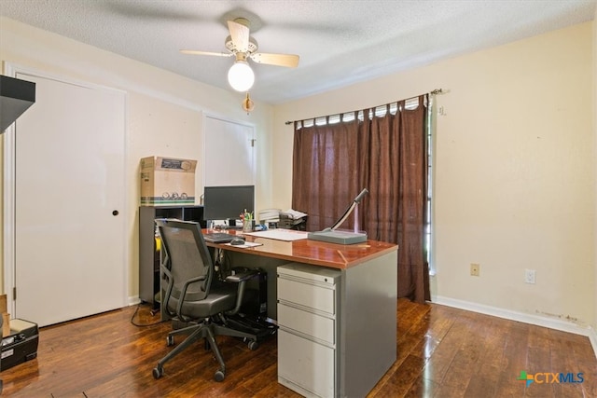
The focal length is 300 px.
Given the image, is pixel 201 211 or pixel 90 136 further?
pixel 201 211

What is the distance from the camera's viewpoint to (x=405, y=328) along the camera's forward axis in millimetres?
2521

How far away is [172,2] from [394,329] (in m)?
2.72

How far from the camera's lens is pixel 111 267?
296 centimetres

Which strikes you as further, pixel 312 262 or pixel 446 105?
pixel 446 105

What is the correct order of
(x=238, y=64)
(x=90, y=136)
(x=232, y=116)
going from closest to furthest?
(x=238, y=64), (x=90, y=136), (x=232, y=116)

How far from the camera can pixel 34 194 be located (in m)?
2.49

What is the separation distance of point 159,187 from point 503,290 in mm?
3380

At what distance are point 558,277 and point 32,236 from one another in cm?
437

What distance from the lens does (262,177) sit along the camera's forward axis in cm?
454

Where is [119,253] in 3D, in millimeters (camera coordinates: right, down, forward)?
(-1784, 550, 3016)

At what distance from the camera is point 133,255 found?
313cm

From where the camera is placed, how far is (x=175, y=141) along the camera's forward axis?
344cm

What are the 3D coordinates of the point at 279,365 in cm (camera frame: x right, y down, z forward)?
(-11, 99, 178)

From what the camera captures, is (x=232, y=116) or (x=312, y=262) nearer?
(x=312, y=262)

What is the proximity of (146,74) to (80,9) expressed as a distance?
95 centimetres

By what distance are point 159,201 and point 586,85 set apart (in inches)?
150

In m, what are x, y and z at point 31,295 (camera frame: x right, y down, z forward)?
(-2.20, 0.80, 2.49)

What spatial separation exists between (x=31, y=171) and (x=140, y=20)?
1.51 m

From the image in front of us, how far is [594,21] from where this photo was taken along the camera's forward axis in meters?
2.29

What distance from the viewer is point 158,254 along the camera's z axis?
2969mm

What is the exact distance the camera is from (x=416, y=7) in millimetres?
2184

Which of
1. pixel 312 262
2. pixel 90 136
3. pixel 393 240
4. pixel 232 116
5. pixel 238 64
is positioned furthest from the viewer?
pixel 232 116
